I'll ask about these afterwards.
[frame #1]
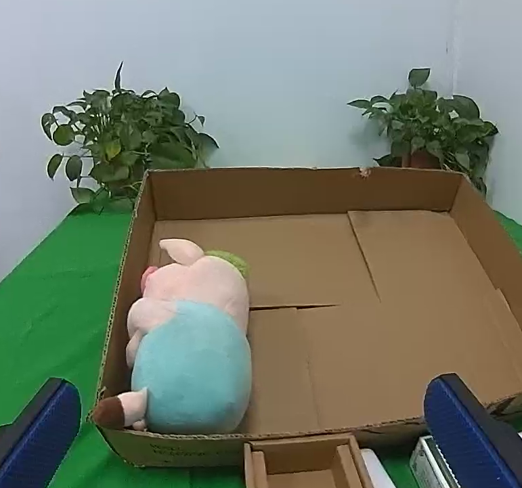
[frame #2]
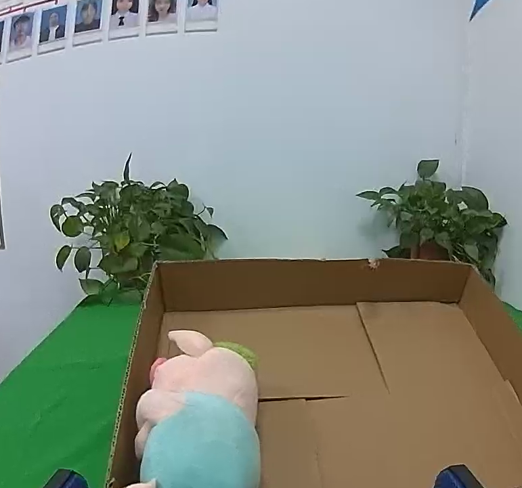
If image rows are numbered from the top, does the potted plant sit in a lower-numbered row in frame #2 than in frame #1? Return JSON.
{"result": "no"}
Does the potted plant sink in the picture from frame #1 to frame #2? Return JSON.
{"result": "yes"}
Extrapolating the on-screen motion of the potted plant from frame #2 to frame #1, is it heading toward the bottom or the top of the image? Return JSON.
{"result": "the top"}
